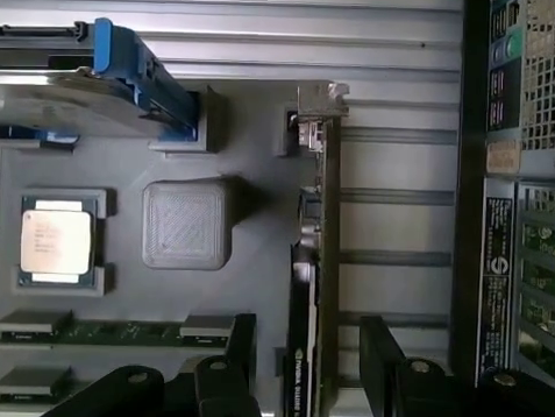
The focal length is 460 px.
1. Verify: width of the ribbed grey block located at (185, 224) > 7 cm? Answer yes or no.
No
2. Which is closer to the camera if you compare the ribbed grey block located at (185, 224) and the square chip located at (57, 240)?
The ribbed grey block
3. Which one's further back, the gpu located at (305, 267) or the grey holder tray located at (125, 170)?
The grey holder tray
